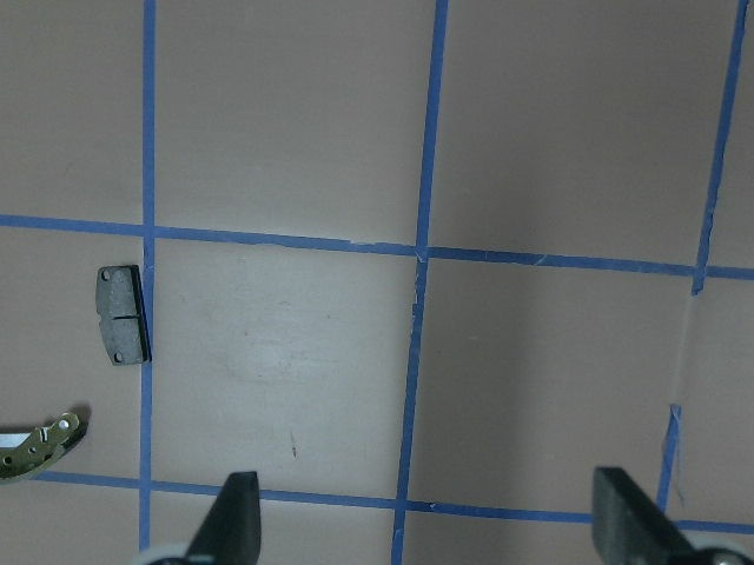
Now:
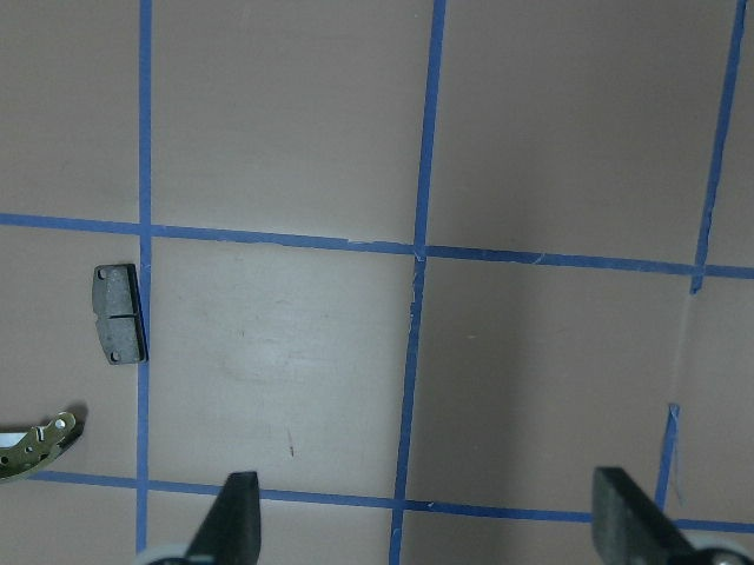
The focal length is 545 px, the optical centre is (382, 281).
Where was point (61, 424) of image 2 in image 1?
[65, 424]
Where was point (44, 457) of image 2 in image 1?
[47, 457]
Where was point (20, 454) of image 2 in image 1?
[24, 455]
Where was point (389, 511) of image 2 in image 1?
[391, 512]
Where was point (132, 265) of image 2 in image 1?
[135, 266]
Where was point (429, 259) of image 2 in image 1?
[431, 260]
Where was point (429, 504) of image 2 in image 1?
[431, 505]
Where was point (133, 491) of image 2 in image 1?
[136, 491]
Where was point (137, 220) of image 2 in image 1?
[140, 222]
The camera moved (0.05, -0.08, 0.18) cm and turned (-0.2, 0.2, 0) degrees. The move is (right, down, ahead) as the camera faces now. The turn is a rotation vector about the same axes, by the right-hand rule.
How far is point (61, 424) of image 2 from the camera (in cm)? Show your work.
In image 1: (65, 424)
Lens distortion: small
With the camera's turn undone = (65, 424) rotated by (0.2, -0.2, 0) degrees = (63, 422)
Parallax in x = 63 - 61 = 2 px, too small to triangulate
Depth by eye ≈ 48.0 cm
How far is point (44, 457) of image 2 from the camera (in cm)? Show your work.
In image 1: (47, 457)
Lens distortion: small
With the camera's turn undone = (47, 457) rotated by (0.2, -0.2, 0) degrees = (45, 455)
Parallax in y = 455 - 457 = -2 px, too small to triangulate
Depth by eye ≈ 47.9 cm
